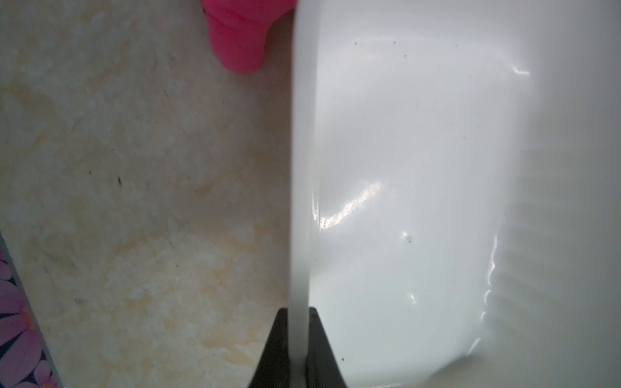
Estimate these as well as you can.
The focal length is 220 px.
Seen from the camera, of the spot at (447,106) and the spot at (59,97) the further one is the spot at (59,97).
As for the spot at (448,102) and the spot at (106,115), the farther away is the spot at (106,115).
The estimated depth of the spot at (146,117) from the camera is 19 centimeters.
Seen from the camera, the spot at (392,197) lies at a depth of 13 centimeters.
